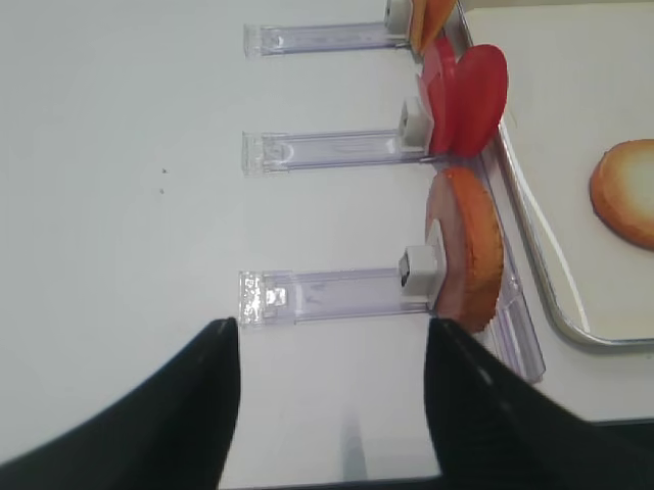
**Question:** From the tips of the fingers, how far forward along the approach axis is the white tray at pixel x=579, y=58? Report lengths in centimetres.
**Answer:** roughly 37.3 cm

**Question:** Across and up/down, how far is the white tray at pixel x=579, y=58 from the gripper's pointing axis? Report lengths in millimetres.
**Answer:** 230 mm right, 41 mm up

